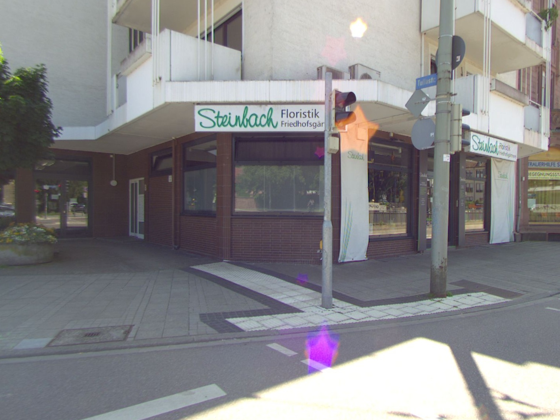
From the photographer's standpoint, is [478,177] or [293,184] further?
[478,177]

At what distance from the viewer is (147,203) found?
46.2ft

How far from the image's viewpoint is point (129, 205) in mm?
16100

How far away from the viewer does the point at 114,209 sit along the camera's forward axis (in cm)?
1580

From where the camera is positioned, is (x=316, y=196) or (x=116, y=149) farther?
(x=116, y=149)

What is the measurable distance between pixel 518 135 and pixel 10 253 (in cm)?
1336

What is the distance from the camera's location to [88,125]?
15.3 metres

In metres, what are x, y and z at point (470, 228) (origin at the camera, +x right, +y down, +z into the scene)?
(6.65, 0.61, 13.22)

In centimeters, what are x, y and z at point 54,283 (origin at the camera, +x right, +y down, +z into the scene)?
(-401, 125, 729)

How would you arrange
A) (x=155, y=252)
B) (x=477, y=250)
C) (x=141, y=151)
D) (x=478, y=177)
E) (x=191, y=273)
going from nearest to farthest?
(x=191, y=273) < (x=155, y=252) < (x=477, y=250) < (x=478, y=177) < (x=141, y=151)

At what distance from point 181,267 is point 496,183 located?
11.7m

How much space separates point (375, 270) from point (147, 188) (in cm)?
894

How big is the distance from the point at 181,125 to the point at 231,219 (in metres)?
2.77

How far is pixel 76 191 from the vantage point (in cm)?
1812

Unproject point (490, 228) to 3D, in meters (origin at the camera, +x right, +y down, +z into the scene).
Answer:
(7.84, 0.65, 14.01)

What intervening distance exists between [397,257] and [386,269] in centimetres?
180

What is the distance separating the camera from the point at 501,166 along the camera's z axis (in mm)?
14401

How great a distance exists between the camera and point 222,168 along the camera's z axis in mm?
9716

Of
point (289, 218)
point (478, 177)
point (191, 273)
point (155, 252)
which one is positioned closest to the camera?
point (191, 273)

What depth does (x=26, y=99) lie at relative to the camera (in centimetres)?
907

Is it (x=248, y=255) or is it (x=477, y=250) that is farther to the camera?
(x=477, y=250)

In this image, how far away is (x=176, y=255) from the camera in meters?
10.6

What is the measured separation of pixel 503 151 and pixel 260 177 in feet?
22.8
